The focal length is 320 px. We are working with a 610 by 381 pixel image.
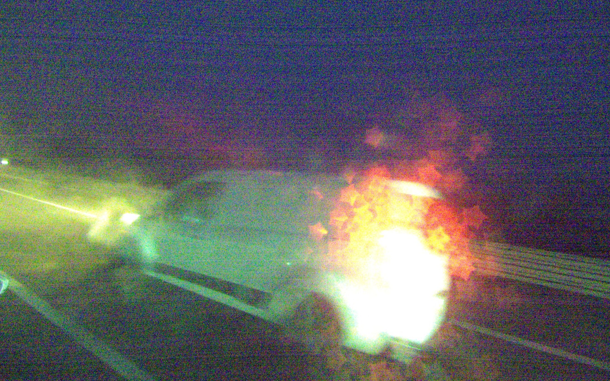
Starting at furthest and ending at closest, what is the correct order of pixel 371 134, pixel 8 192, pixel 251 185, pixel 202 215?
1. pixel 8 192
2. pixel 202 215
3. pixel 251 185
4. pixel 371 134

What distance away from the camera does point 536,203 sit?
40081mm

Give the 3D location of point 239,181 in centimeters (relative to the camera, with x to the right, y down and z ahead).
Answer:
(-75, -9, 364)

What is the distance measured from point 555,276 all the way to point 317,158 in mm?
6599

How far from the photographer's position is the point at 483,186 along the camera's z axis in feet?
7.88

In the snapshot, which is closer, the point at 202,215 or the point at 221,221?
the point at 221,221

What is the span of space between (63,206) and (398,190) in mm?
14151

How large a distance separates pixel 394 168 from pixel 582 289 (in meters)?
6.52

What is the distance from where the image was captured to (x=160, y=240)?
413 cm

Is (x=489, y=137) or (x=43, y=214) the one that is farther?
(x=43, y=214)

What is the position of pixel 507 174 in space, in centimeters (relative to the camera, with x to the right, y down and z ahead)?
(147, -11, 230)

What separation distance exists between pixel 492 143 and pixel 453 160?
0.91 ft

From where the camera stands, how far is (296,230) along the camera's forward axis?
10.1ft

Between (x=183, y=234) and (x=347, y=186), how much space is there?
221 cm

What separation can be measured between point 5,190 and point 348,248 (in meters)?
20.2

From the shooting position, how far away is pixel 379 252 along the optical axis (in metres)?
2.60

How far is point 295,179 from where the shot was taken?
3.26 m

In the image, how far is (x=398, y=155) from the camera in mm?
2666

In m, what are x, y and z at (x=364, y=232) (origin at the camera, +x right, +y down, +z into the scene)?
(0.51, 0.34, 2.72)

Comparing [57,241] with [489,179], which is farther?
[57,241]

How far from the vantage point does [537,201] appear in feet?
129

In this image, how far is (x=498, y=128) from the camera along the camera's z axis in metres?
2.23

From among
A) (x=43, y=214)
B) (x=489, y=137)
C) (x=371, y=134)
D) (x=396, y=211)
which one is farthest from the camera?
(x=43, y=214)
